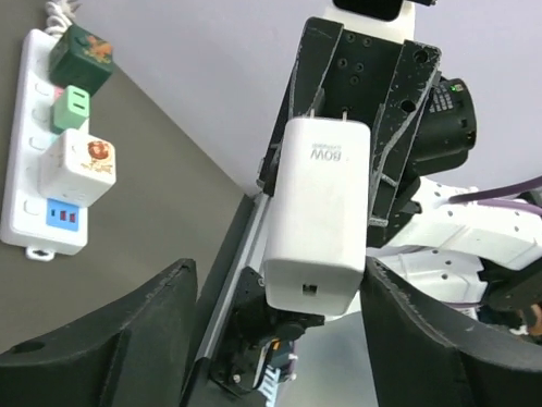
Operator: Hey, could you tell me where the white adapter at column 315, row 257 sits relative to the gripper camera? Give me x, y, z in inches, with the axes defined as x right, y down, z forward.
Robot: (0.5, 0.5, 5.1)
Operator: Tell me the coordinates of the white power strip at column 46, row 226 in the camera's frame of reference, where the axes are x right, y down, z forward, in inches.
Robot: (-9.0, 0.6, 16.7)
